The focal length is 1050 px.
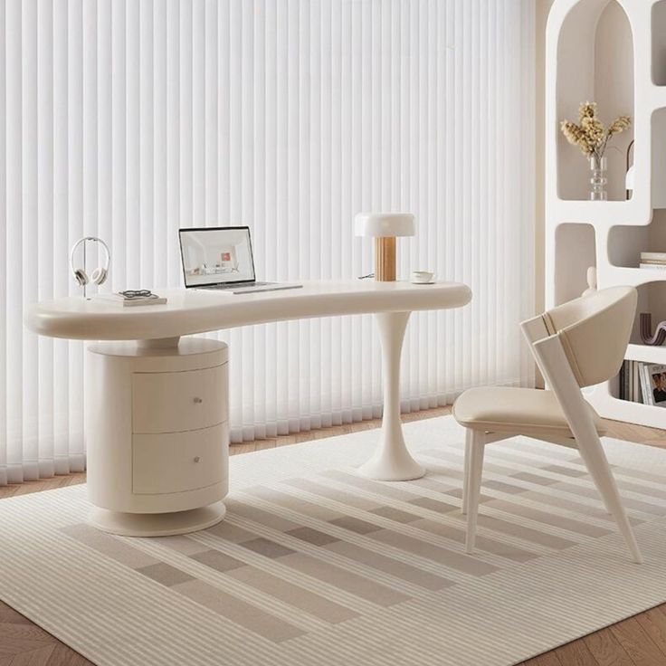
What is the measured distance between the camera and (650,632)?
245 centimetres

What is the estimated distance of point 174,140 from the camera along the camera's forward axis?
4137 millimetres

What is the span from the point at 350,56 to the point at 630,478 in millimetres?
2242

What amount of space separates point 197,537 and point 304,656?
892 mm

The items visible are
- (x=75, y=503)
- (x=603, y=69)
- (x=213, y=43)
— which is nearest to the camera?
(x=75, y=503)

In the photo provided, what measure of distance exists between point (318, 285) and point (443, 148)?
6.04ft

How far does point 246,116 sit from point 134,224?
715 mm

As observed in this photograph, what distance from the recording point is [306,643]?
7.77ft

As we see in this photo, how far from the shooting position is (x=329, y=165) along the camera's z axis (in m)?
4.70

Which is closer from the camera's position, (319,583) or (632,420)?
(319,583)

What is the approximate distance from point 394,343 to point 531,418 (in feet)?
3.10

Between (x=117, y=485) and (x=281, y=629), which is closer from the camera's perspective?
(x=281, y=629)

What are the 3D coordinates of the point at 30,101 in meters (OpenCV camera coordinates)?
(-1.07, -0.82, 3.71)

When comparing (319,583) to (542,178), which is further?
(542,178)

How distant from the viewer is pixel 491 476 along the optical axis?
3816 millimetres

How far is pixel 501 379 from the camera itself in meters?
5.57

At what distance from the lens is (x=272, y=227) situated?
178 inches

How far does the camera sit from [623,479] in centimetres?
377

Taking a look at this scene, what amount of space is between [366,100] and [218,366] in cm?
207

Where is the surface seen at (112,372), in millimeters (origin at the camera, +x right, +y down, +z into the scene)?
(-639, 114, 3045)

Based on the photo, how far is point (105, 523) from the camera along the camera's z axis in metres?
3.21

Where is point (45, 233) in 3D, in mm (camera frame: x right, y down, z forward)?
(-1036, -357, 3789)

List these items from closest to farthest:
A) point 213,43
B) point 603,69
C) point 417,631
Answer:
point 417,631
point 213,43
point 603,69
